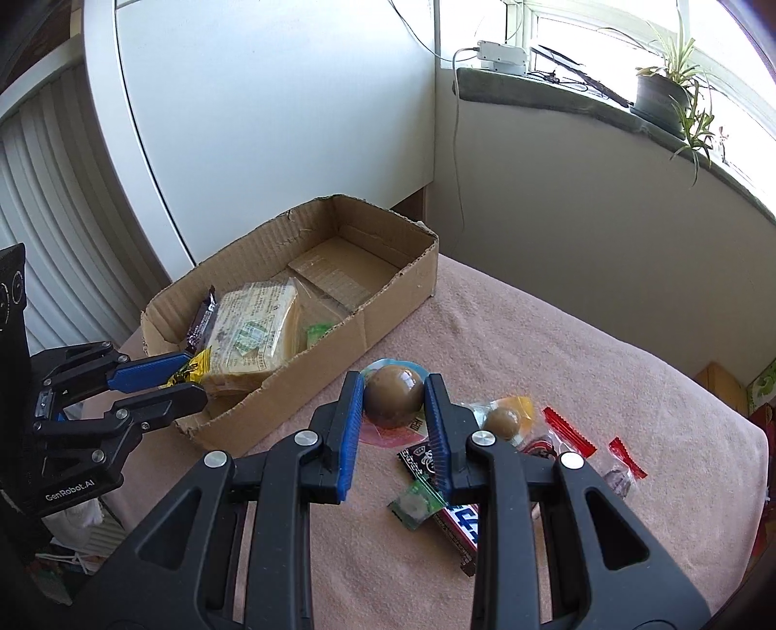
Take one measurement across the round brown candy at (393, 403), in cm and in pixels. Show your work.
True span: about 2.6 cm
Opposite edges: (393, 364), (393, 428)
Apparent span = 428 - 364 = 64 px
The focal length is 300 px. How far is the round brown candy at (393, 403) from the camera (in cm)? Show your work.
Depth = focal length * true span / apparent span = 300 * 2.6 / 64 = 12.2 cm
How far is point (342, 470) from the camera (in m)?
0.07
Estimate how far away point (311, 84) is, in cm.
34.5
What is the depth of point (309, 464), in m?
0.07
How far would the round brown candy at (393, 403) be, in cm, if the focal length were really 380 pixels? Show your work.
Depth = focal length * true span / apparent span = 380 * 2.6 / 64 = 15.4 cm
